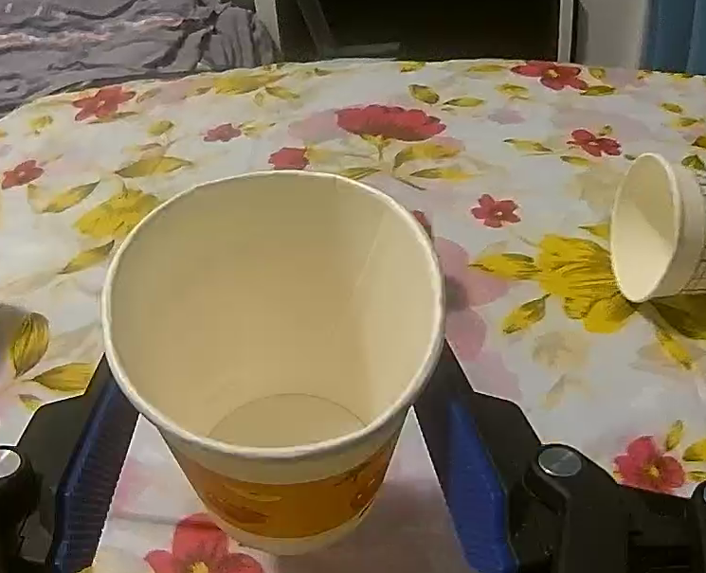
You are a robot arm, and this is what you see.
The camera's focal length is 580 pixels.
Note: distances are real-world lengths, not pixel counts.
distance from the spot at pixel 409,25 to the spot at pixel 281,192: 149 cm
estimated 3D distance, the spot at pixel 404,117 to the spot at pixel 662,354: 27 cm
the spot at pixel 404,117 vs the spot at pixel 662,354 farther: the spot at pixel 404,117
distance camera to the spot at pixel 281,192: 13 cm
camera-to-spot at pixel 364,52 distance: 147 cm
